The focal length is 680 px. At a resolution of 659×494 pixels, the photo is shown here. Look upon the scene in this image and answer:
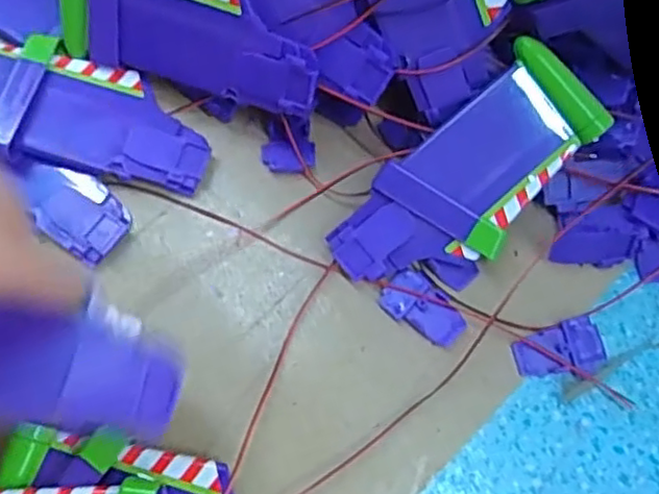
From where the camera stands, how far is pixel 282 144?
231 millimetres

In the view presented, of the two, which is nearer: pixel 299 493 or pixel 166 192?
pixel 299 493

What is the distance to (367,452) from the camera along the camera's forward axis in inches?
8.07

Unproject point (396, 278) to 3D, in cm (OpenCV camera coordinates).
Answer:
(2.2, 1.0, 21.8)

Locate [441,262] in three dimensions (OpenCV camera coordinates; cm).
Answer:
(3.6, 0.5, 21.7)

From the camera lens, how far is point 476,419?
20.8 centimetres

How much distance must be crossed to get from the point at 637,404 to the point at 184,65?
0.178 m

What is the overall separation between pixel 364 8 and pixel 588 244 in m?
0.100

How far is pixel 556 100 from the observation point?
20.8 cm

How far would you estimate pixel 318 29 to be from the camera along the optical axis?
0.203m

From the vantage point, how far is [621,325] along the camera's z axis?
0.714 ft

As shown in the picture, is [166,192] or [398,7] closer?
[398,7]

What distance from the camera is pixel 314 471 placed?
0.204 m

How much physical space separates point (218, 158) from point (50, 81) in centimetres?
6.1

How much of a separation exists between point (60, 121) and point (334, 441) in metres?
0.137

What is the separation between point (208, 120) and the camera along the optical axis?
235mm

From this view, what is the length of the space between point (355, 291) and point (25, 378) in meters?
0.100

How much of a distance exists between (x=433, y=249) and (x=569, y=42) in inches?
3.03

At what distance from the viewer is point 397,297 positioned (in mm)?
216

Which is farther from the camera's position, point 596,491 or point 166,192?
point 166,192

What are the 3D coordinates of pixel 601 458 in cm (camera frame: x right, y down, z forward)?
(8.2, 6.4, 20.6)
